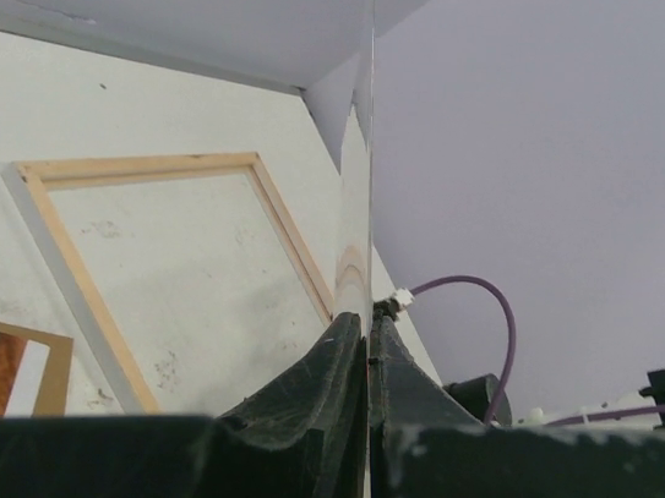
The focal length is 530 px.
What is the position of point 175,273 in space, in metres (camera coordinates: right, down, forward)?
(-0.158, 0.025, 0.559)

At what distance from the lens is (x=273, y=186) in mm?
747

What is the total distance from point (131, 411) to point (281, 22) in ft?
1.854

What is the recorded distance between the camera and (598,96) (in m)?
0.789

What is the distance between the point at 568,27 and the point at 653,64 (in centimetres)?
13.9

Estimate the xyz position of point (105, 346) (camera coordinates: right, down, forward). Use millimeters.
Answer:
(-188, 82, 461)

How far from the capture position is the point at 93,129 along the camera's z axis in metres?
0.562

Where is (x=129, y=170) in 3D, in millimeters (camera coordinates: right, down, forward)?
(-204, -79, 562)

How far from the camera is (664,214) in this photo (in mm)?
763

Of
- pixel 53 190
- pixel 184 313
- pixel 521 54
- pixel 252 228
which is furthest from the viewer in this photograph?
pixel 521 54

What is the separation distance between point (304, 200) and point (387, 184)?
0.215 metres

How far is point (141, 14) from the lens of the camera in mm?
637

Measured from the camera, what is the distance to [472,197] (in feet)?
2.977

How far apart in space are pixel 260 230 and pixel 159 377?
264 mm

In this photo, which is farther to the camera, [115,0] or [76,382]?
[115,0]

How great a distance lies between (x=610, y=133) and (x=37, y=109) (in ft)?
2.472

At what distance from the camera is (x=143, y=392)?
45.6 centimetres

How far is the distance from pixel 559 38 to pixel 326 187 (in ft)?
1.443

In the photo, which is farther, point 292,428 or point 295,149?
point 295,149

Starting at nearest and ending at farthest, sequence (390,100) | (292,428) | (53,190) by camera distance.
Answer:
(292,428), (53,190), (390,100)

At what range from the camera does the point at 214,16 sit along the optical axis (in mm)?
696

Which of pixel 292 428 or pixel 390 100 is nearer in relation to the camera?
pixel 292 428

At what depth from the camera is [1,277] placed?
42.3cm
